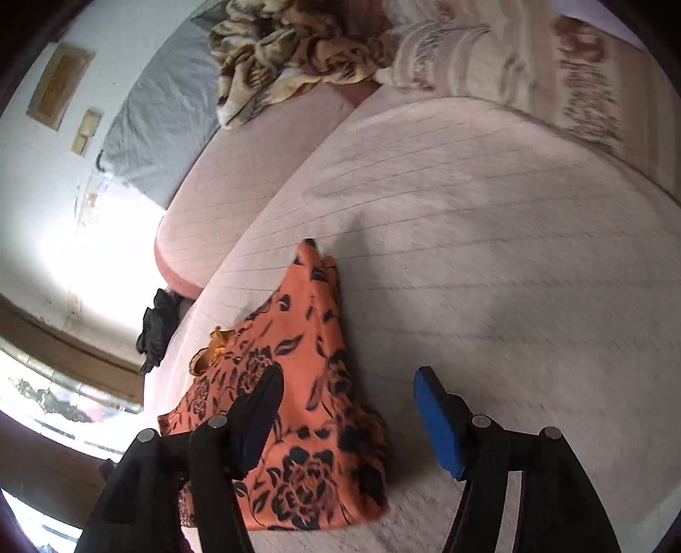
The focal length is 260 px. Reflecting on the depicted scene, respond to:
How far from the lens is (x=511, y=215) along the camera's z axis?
0.498 feet

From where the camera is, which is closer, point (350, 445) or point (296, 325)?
point (350, 445)

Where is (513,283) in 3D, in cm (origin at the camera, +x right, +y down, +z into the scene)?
(10.3, -0.7, 13.7)

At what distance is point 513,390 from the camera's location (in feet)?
0.370

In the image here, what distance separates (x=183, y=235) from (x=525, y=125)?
2.378 ft

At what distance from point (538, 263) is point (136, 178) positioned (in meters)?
0.939

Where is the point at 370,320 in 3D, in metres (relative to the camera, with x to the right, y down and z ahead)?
(0.021, 0.021, 0.208)

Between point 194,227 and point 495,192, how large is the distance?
0.651m

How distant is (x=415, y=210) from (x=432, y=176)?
4.1cm

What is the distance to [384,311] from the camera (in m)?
0.202

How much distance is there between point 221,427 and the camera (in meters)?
0.071

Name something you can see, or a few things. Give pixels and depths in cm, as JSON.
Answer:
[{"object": "bare cushion", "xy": [511, 277], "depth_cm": 13.9}]

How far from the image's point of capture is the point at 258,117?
1.510ft

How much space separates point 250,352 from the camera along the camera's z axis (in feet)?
0.891

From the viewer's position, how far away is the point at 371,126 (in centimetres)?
35.6

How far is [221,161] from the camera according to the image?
0.507 metres

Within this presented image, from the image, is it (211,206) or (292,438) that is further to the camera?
(211,206)

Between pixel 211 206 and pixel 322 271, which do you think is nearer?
pixel 322 271
